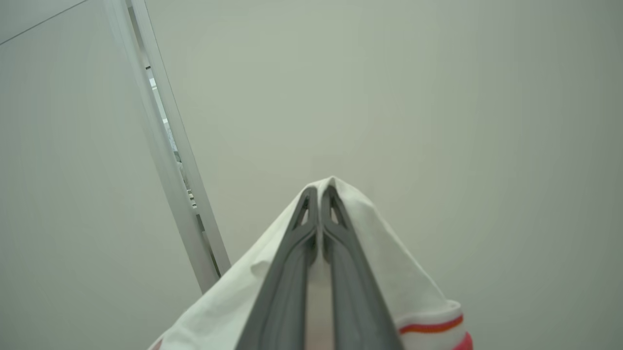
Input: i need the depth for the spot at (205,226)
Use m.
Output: Maybe 0.514 m.
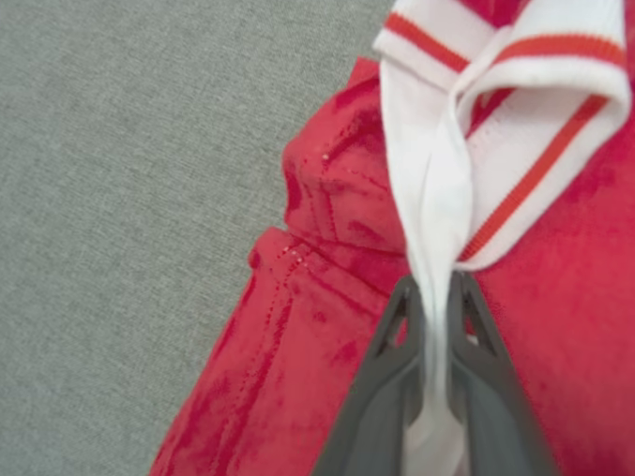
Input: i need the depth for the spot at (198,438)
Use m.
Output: Maybe 0.145 m.
